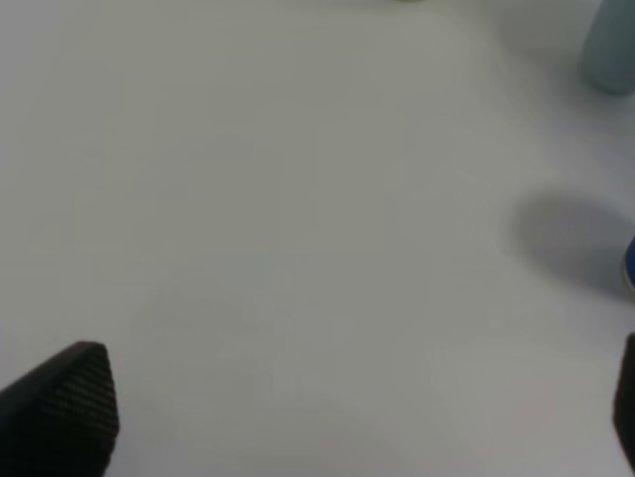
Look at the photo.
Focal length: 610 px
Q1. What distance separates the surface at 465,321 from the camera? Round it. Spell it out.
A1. thirty-three centimetres

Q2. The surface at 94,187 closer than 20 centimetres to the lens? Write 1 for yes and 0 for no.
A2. 0

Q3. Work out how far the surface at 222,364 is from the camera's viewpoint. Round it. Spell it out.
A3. thirty-one centimetres

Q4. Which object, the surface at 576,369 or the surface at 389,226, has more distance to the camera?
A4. the surface at 389,226

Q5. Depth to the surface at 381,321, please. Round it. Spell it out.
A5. thirty-three centimetres

